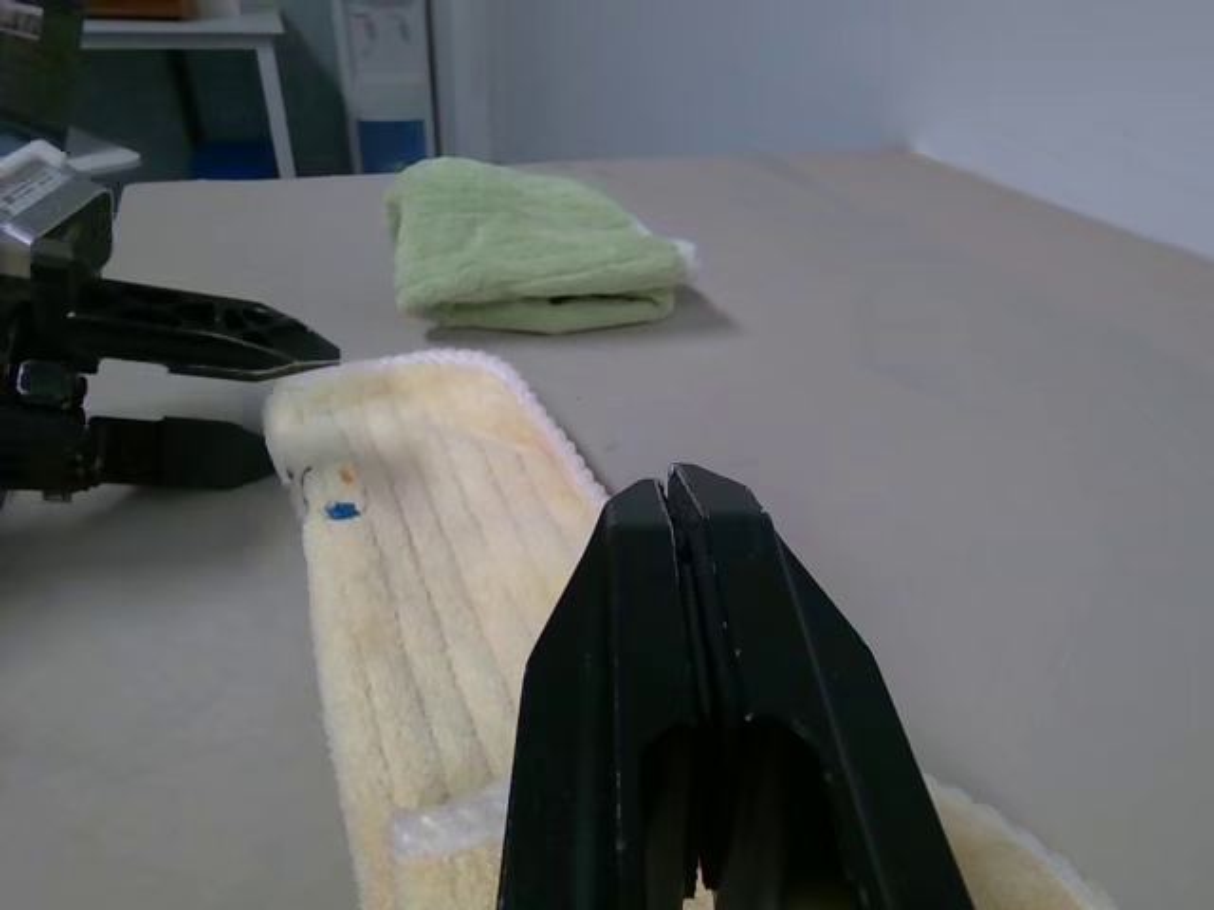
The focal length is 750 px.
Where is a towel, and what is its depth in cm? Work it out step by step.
Position in the image: (503, 247)
Edge pixels: (391, 239), (692, 258)
Apparent size = sqrt((692 - 391)^2 + (258 - 239)^2) = 302 px
Real size: about 16.8 cm
Depth = focal length * real size / apparent size = 750 * 16.8 / 302 = 41.7 cm
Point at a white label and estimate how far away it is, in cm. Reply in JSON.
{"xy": [31, 181], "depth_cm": 21.7}
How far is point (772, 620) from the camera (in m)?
0.066
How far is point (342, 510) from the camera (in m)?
0.264
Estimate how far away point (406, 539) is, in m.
0.256
